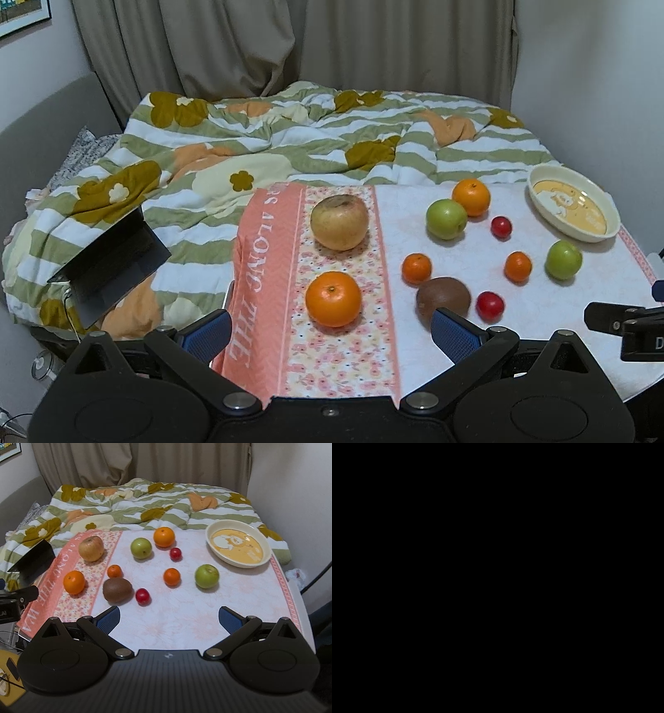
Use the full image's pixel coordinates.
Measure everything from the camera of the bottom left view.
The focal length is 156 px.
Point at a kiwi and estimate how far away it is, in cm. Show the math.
Pixel: (118, 589)
Edge pixels: (112, 578), (122, 602)
Size in the image = √((122 − 112)² + (602 − 578)²) = 26 px
True size ≈ 5.4 cm
Depth = focal length × true size ÷ size in the image = 156 × 5.4 ÷ 26 = 32.4 cm
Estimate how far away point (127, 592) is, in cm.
30.8
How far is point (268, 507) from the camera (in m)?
0.930
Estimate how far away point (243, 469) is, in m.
1.093
